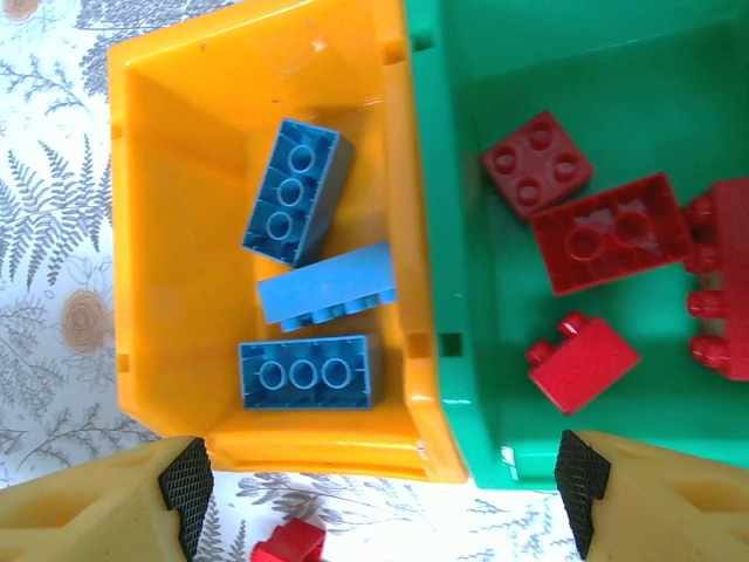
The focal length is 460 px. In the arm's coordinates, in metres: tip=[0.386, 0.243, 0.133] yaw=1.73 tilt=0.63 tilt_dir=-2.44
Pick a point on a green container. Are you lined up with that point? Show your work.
Green container: at (644, 79)
Spot straight below the gripper: (432, 416)
Gap right in the image ≈ 0.072 m
Gap up in the image ≈ 0.123 m
Image right, in the arm's axes = (cos(yaw), sin(yaw)) = (cos(1.73), sin(1.73)) = (-0.159, 0.987)
Image up, in the arm's axes = (-sin(yaw), cos(yaw)) = (-0.987, -0.159)
Move = gap right × image right + gap up × image up = 0.072 × (-0.159, 0.987) + 0.123 × (-0.987, -0.159) = (-0.133, 0.052) m
Goal = tip + move = (0.386, 0.243) + (-0.133, 0.052) = (0.253, 0.295) m
Distance to move = √((-0.133)² + 0.052²) = 0.143 m
Lined up (within 0.02 m)? 0.143 ≥ 0.02, so no
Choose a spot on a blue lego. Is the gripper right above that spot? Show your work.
Blue lego: at (310, 157)
Spot straight below the gripper: (432, 416)
Gap right in the image ≈ -0.070 m
Gap up in the image ≈ 0.105 m
Image right, in the arm's axes = (cos(yaw), sin(yaw)) = (cos(1.73), sin(1.73)) = (-0.159, 0.987)
Image up, in the arm's axes = (-sin(yaw), cos(yaw)) = (-0.987, -0.159)
Move = gap right × image right + gap up × image up = -0.070 × (-0.159, 0.987) + 0.105 × (-0.987, -0.159) = (-0.093, -0.086) m
Goal = tip + move = (0.386, 0.243) + (-0.093, -0.086) = (0.293, 0.157) m
Distance to move = √((-0.093)² + (-0.086)²) = 0.127 m
Lined up (within 0.02 m)? 0.127 ≥ 0.02, so no
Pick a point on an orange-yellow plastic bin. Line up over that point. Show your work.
Orange-yellow plastic bin: at (204, 88)
Spot straight below the gripper: (432, 416)
Gap right in the image ≈ -0.101 m
Gap up in the image ≈ 0.129 m
Image right, in the arm's axes = (cos(yaw), sin(yaw)) = (cos(1.73), sin(1.73)) = (-0.159, 0.987)
Image up, in the arm's axes = (-sin(yaw), cos(yaw)) = (-0.987, -0.159)
Move = gap right × image right + gap up × image up = -0.101 × (-0.159, 0.987) + 0.129 × (-0.987, -0.159) = (-0.111, -0.120) m
Goal = tip + move = (0.386, 0.243) + (-0.111, -0.120) = (0.275, 0.123) m
Distance to move = √((-0.111)² + (-0.120)²) = 0.163 m
Lined up already (within 0.02 m)? 0.163 ≥ 0.02, so no
